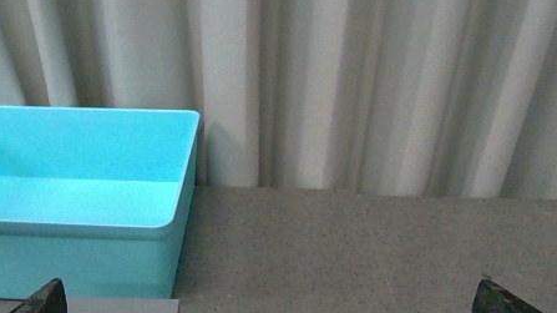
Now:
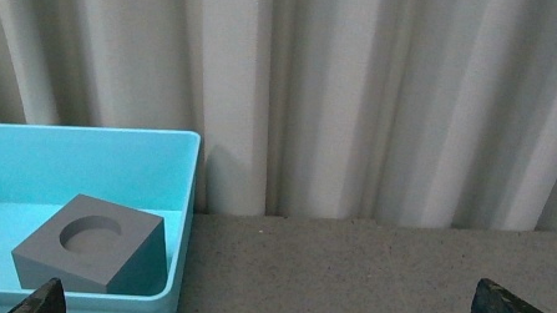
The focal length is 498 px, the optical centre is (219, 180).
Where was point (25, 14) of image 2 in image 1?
[50, 9]
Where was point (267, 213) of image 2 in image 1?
[260, 185]
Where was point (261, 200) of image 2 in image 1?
[254, 172]
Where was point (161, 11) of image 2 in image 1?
[165, 6]
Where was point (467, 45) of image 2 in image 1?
[427, 30]
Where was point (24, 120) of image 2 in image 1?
[47, 104]
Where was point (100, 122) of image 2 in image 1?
[113, 104]
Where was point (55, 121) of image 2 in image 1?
[74, 103]
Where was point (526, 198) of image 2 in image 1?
[489, 168]
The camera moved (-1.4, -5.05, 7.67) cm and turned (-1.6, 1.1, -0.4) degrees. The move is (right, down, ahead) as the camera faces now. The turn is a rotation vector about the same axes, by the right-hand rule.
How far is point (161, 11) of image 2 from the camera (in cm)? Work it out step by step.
In image 1: (165, 6)
Lens distortion: small
Without the rotation = (165, 6) rotated by (1.6, -1.1, 0.4) degrees = (156, -11)
Disparity in y = -11 - 11 = -22 px
Pixels from centre = -11 - 180 = -191 px
Depth = (focal length · move down - pixels from centre · move ahead) / disparity = (498 · (-5.05) - (-191) · 7.67) / (-22) = (-2514.9 - (-1464.97)) / (-22) = -1049.93 / (-22) = 47.7 cm
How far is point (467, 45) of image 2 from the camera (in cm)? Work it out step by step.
In image 1: (427, 30)
Lens distortion: small
Without the rotation = (427, 30) rotated by (1.6, -1.1, 0.4) degrees = (419, 17)
Disparity in x = 419 - 467 = -48 px
Pixels from centre = 419 - 219 = 200 px
Depth = (focal length · move right - pixels from centre · move ahead) / disparity = (498 · (-1.4) - 200 · 7.67) / (-48) = (-697.2 - 1534) / (-48) = -2231.2 / (-48) = 46.5 cm
